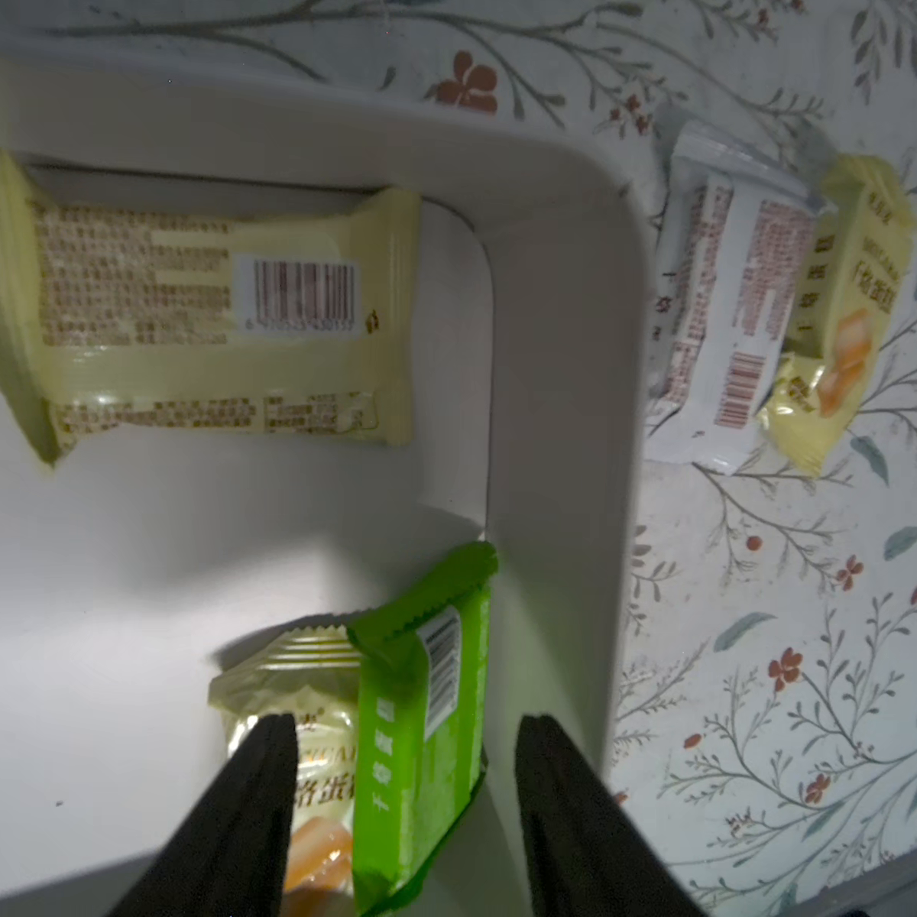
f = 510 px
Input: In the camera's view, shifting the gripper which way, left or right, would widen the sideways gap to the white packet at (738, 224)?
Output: left
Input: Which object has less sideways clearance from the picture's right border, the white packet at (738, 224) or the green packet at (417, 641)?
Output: the white packet
